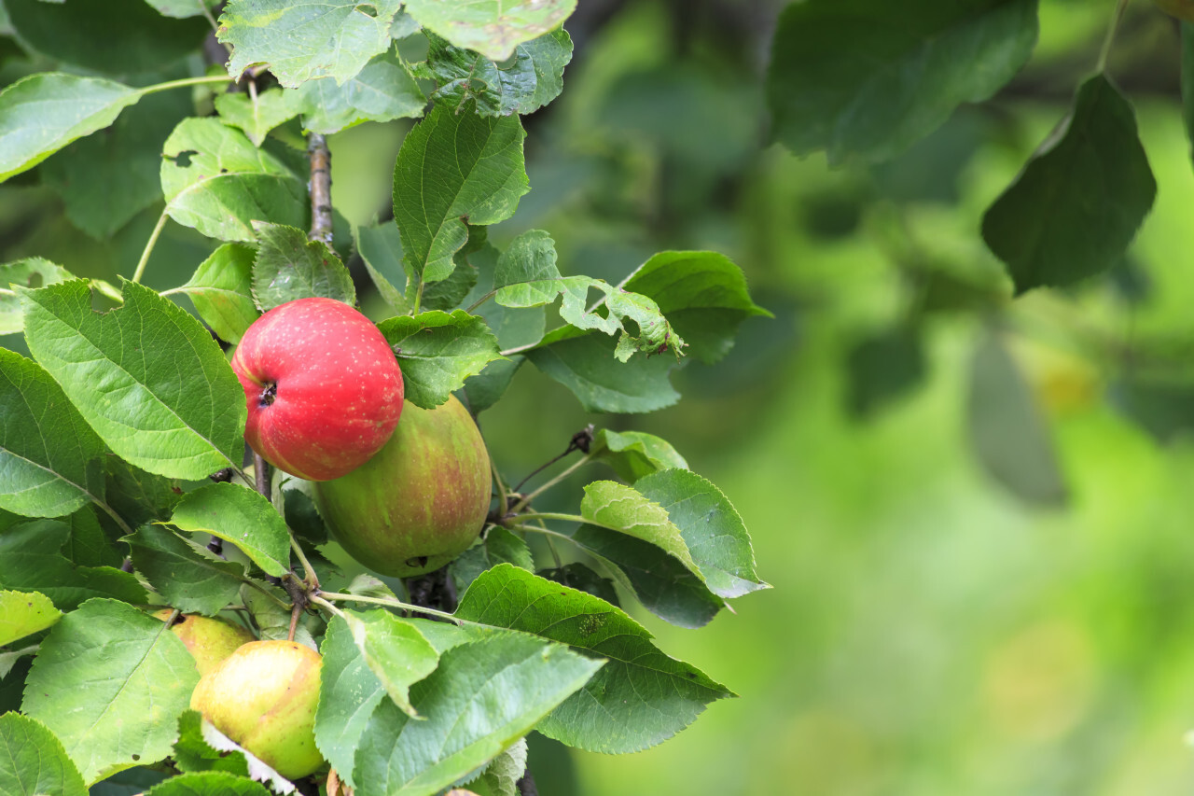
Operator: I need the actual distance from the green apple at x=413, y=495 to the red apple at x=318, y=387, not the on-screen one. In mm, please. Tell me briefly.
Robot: My estimate is 66 mm.
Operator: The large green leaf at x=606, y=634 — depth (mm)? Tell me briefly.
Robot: 460 mm from the camera.
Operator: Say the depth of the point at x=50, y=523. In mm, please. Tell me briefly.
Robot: Estimated at 480 mm.
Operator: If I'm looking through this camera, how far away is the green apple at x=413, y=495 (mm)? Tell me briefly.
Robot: It's about 505 mm away.
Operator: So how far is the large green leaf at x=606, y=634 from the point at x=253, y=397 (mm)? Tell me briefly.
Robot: Around 149 mm, point to point.
